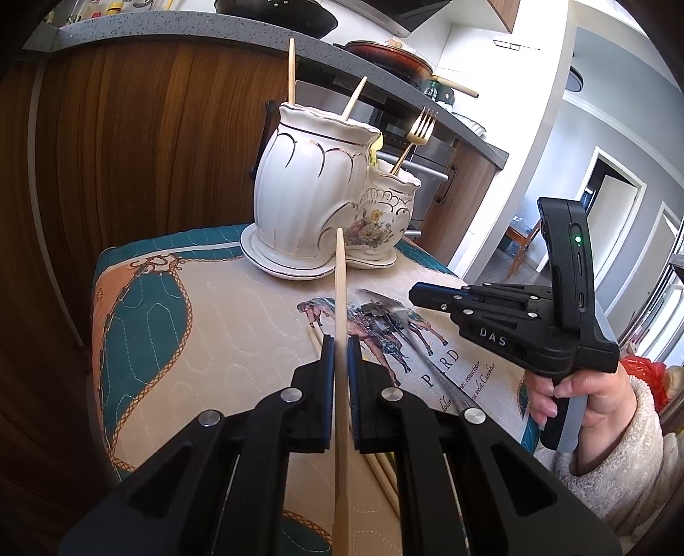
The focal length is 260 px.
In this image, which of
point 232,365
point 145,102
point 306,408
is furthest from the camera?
point 145,102

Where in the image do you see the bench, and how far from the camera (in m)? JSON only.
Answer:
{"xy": [205, 342], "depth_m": 0.161}

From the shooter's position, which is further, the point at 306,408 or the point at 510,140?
the point at 510,140

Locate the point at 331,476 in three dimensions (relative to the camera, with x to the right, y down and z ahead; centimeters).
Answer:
(-0.4, 10.9, 11.7)

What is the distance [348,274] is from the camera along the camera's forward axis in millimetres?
286

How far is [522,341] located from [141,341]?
0.771 ft

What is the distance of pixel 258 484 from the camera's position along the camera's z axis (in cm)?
4.3

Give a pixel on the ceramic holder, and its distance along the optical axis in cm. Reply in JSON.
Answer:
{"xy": [316, 205], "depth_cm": 18.7}

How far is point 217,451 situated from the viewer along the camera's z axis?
5.4 centimetres

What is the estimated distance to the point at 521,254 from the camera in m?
2.087

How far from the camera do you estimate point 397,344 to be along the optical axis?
0.730 ft

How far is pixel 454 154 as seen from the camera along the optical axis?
744mm

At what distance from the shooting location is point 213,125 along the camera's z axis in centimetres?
34.4

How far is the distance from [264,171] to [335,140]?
0.059 metres

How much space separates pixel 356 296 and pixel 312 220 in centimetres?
9.8

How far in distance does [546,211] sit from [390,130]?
1.823 feet

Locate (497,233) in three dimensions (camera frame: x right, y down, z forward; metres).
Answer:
(0.816, -0.244, 1.159)

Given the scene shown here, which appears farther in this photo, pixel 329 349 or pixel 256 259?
pixel 256 259

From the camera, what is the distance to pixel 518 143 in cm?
86.0

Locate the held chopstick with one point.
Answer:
(340, 342)
